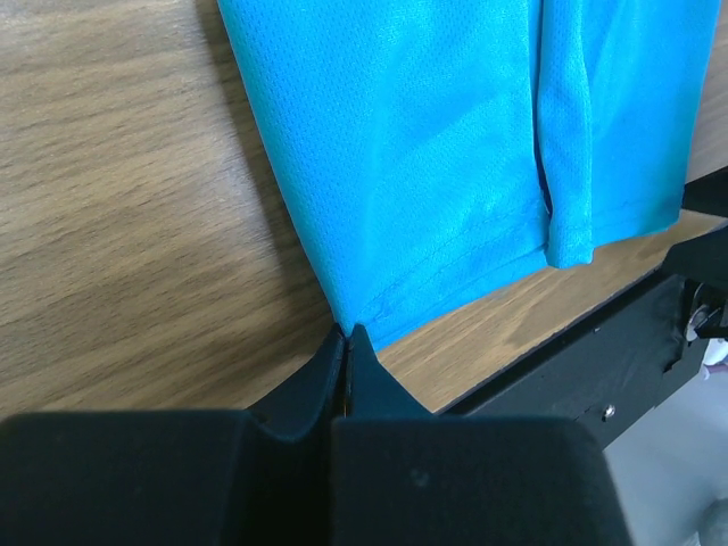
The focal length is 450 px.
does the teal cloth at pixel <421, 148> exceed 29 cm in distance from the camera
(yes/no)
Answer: no
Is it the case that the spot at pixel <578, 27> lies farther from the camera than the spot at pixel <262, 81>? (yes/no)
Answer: yes
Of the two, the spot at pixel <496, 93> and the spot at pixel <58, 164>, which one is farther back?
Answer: the spot at pixel <496, 93>
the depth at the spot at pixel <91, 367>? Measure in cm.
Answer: 12.0 cm
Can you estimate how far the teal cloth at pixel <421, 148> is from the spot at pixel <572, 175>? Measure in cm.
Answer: 6.9 cm
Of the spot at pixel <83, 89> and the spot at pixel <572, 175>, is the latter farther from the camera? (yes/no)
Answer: yes
